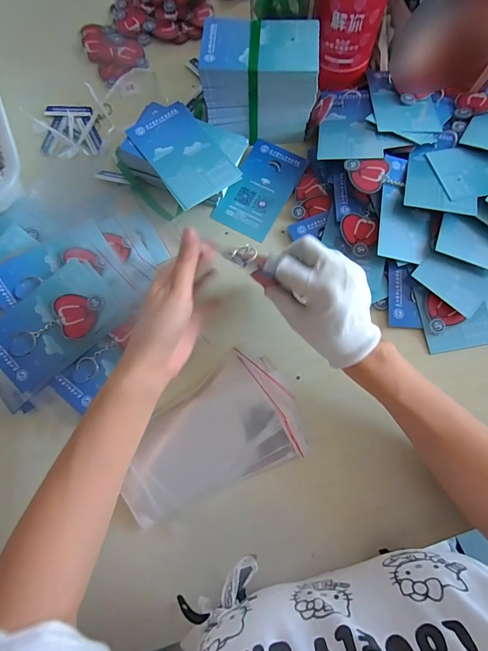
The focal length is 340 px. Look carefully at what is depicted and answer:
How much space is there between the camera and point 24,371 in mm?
363

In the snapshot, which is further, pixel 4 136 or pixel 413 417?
pixel 4 136

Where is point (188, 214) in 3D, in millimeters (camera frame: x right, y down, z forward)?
(-73, -147, 452)

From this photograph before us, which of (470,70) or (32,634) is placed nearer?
(32,634)

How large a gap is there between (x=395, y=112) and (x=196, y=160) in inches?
10.71

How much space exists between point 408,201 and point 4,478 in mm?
562

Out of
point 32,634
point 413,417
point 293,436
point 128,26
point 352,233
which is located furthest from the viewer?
point 128,26

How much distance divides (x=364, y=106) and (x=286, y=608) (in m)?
0.56

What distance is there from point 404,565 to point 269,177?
0.44m

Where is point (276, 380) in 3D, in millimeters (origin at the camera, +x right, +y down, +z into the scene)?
(37, 62, 388)

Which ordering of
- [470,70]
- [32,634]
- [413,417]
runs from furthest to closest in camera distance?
[470,70], [413,417], [32,634]

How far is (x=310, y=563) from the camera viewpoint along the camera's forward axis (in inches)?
13.36

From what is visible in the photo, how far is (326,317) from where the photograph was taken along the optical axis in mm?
289

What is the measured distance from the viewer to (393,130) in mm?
436

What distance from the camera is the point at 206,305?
39.1 centimetres

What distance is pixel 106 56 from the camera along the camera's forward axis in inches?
21.19

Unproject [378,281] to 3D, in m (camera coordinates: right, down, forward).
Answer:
(0.162, -0.053, 0.412)

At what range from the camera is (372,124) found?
0.44 metres

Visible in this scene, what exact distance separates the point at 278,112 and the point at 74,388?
421 millimetres

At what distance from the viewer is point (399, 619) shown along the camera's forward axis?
8.57 inches

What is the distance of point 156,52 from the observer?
540mm

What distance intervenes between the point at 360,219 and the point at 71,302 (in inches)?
13.93

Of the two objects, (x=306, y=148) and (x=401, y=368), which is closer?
(x=401, y=368)
